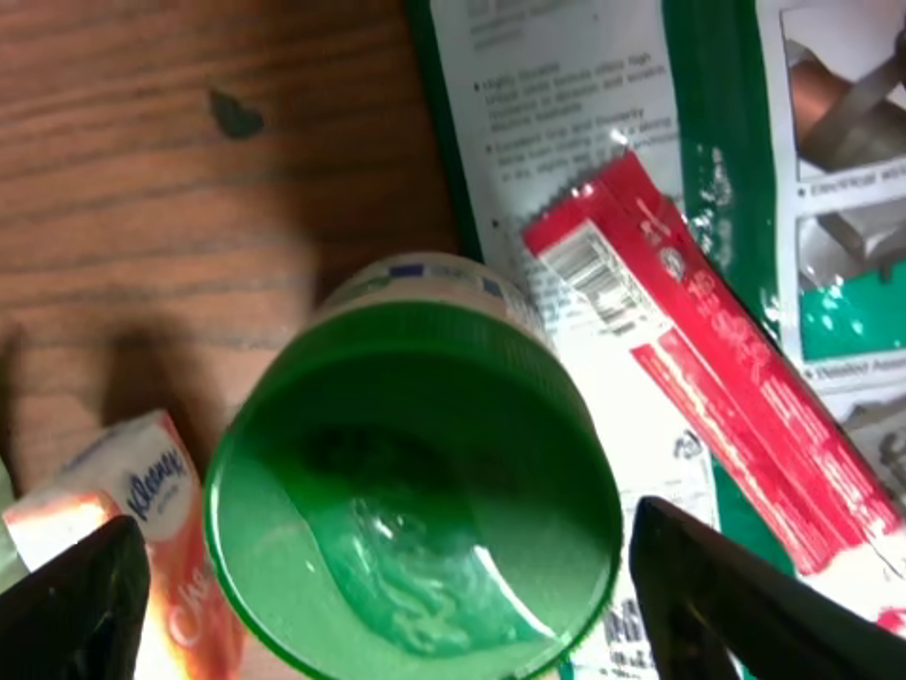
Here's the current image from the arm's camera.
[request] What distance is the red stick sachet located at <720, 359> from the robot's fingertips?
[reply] About 10.5 cm.
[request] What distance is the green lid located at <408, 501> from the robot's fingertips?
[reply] About 1.3 cm.
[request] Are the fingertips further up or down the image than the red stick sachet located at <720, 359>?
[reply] Down.
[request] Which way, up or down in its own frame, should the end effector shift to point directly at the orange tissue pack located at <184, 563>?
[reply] Down.
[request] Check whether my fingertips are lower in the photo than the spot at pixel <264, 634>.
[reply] No.
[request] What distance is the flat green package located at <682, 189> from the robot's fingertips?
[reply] About 11.4 cm.
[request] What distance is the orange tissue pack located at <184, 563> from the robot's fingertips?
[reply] About 8.1 cm.
